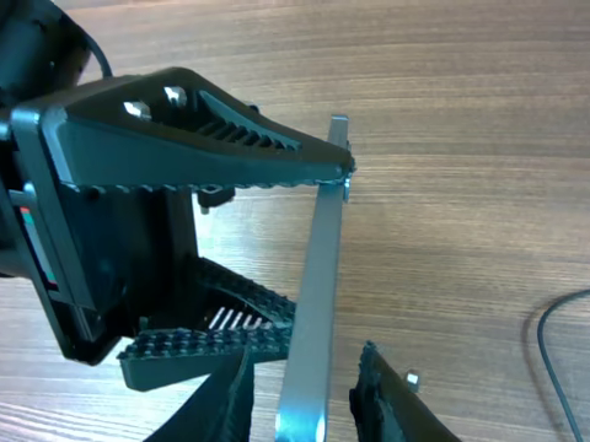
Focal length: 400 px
From the camera's viewpoint, the closer of pixel (x=466, y=22) and the charger seen at (x=541, y=332) is the charger seen at (x=541, y=332).
The camera sees pixel (x=157, y=334) at a depth of 163 mm.
Pixel (x=466, y=22) and the charger seen at (x=541, y=332) are 330 mm apart.
In the real scene, pixel (x=336, y=92) and pixel (x=116, y=285) are separated by 353 mm, point to point.
Going straight from pixel (x=561, y=86) to pixel (x=305, y=305) covers 428 mm.
Of pixel (x=336, y=92) and pixel (x=305, y=305), the more distant from the viewpoint is pixel (x=336, y=92).
As far as I can tell, pixel (x=119, y=295) is 148 mm from the camera.
